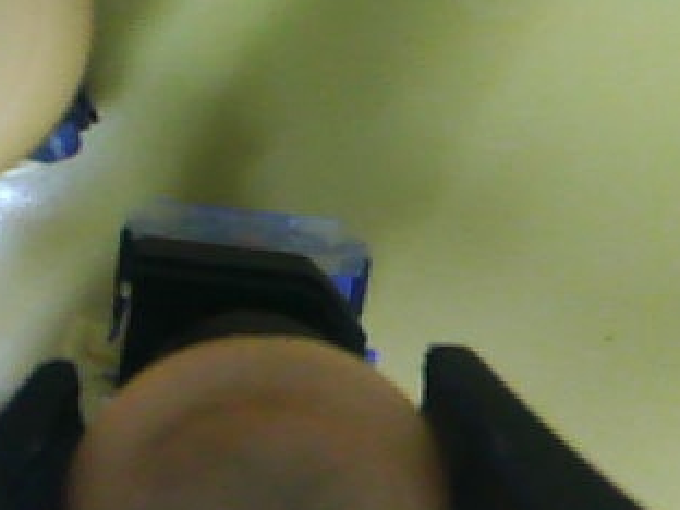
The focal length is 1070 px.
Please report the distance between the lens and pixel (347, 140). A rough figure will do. approximately 191 millimeters
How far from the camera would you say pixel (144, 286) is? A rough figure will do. approximately 120 millimeters
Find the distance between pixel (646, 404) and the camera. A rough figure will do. approximately 210 millimeters
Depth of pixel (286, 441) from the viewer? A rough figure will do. approximately 94 millimeters
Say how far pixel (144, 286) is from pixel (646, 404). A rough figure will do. approximately 121 millimeters
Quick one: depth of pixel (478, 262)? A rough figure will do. approximately 199 millimeters
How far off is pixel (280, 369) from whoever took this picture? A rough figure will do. approximately 96 millimeters
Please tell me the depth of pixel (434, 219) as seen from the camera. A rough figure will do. approximately 196 millimeters
